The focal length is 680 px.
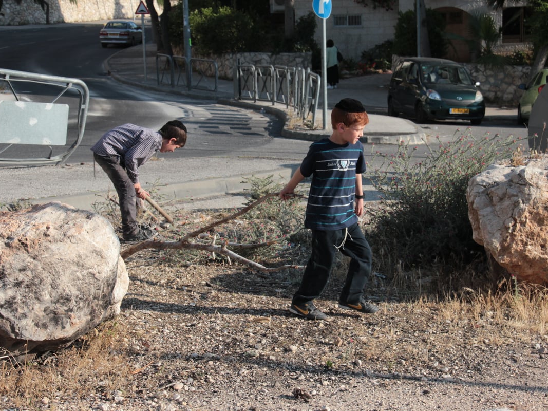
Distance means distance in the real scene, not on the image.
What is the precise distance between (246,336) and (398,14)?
25258mm

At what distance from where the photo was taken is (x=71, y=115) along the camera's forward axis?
15.7 meters

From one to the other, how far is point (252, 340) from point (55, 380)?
1.12 m

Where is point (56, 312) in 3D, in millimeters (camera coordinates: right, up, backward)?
(-1100, -543, -3454)

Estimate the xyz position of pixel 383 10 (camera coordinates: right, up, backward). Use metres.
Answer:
(4.75, 8.47, -29.33)

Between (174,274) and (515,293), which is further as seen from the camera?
(174,274)

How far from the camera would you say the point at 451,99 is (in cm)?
1556

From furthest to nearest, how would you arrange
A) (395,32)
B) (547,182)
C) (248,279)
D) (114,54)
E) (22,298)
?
1. (114,54)
2. (395,32)
3. (248,279)
4. (547,182)
5. (22,298)

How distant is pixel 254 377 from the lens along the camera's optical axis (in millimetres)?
3526

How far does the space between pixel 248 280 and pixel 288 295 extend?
434 millimetres

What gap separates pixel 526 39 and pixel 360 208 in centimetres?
2499

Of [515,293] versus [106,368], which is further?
[515,293]

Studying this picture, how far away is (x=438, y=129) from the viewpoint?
14.9 metres

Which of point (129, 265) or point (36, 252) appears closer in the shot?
point (36, 252)

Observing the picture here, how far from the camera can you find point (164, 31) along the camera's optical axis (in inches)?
1152

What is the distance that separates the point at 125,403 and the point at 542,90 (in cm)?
547

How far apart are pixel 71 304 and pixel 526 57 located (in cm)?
2094

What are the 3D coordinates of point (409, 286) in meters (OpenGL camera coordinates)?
(0.99, -0.59, -4.93)

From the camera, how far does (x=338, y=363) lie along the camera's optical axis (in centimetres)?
367

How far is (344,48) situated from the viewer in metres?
29.3

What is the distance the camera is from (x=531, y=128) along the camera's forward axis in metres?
6.98

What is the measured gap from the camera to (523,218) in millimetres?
4165

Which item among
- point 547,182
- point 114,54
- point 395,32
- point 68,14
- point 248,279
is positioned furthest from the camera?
point 68,14
